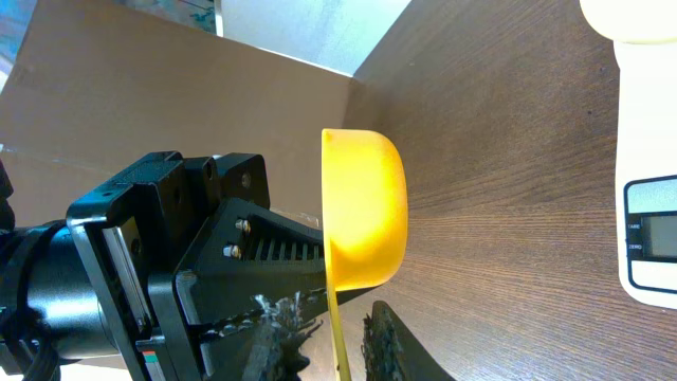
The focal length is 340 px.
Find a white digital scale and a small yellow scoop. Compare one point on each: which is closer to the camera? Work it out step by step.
White digital scale: at (636, 22), depth ≈ 14.3 cm
Small yellow scoop: at (363, 173), depth ≈ 11.3 cm
Comparison: 11.3 < 14.3
Closer to the camera: small yellow scoop
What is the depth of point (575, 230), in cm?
22.9
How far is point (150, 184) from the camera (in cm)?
12.1
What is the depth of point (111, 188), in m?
0.115
